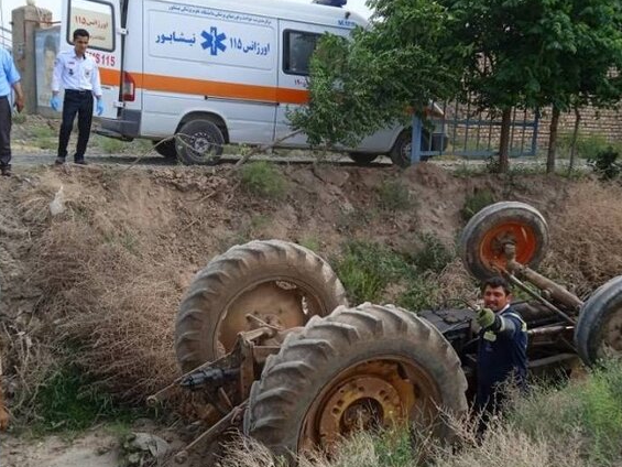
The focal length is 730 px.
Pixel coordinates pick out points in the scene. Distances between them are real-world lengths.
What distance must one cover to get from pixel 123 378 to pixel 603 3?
804 centimetres

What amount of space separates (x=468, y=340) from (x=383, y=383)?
49.2 inches

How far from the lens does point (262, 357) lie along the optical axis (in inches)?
185

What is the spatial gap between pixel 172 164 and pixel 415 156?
3814 mm

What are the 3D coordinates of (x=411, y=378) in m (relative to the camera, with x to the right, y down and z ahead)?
(0.61, 0.88, 4.49)

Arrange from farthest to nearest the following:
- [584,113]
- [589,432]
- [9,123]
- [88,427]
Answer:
[584,113], [9,123], [88,427], [589,432]

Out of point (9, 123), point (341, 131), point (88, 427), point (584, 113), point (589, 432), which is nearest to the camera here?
point (589, 432)

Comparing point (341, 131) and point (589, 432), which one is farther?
point (341, 131)

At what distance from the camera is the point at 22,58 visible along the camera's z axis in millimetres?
17096

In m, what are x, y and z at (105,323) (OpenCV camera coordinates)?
(-1.89, 0.82, 6.73)

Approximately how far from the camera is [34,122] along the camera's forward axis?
1944 centimetres

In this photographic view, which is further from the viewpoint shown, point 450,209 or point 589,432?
point 450,209

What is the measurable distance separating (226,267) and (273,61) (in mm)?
6453

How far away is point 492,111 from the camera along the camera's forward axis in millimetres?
11975

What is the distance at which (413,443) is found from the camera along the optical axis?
14.4ft

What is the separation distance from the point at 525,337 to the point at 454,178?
6653mm

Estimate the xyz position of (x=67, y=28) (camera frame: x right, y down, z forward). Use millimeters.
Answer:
(-3290, -2777, 9835)

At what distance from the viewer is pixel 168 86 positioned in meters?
10.5

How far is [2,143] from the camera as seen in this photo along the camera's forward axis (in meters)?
8.21

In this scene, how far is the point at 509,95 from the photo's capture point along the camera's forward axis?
10864 millimetres

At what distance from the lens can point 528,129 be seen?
1320 cm

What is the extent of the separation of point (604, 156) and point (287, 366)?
1041 cm
